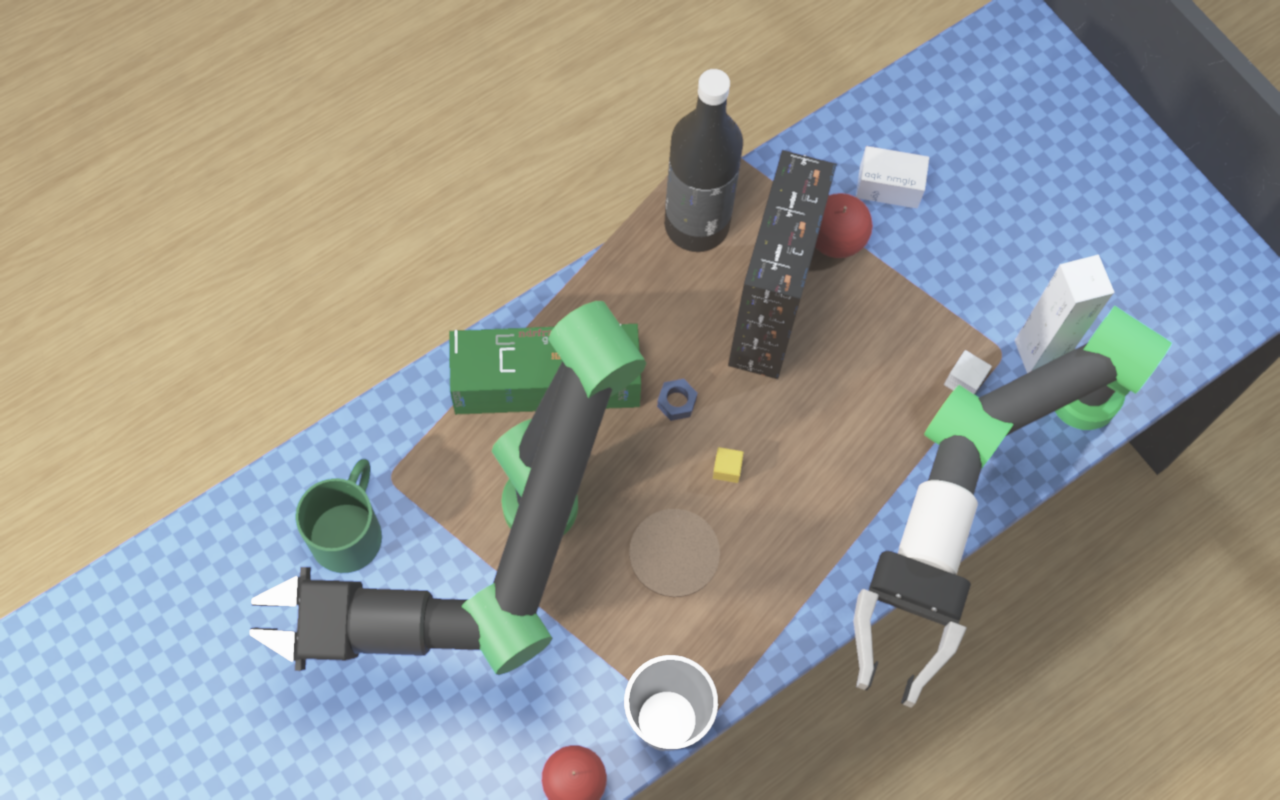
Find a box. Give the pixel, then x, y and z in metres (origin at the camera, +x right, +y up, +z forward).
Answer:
(892, 177), at (0.286, 0.252, 1.881)

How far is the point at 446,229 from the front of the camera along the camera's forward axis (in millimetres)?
2571

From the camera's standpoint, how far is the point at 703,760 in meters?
2.292

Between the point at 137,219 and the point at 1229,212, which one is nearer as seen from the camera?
the point at 1229,212

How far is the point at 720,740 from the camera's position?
2302 millimetres

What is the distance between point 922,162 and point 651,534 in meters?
0.531

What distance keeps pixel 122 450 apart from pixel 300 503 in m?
0.855

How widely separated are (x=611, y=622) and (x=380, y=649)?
0.312 metres

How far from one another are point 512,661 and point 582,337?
11.85 inches

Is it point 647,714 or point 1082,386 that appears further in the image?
point 647,714

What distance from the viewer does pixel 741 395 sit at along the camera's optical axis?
1830mm

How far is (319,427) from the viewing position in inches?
71.14

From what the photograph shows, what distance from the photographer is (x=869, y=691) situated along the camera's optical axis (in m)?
2.331

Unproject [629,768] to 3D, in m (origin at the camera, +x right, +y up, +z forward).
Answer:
(-0.011, -0.374, 1.685)

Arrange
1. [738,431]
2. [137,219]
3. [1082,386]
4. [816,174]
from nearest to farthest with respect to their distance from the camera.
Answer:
1. [1082,386]
2. [816,174]
3. [738,431]
4. [137,219]

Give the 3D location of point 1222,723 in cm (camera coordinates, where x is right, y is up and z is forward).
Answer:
(81.7, -45.4, 232.7)

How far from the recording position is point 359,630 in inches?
58.76

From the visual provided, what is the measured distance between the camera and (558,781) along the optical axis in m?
1.622
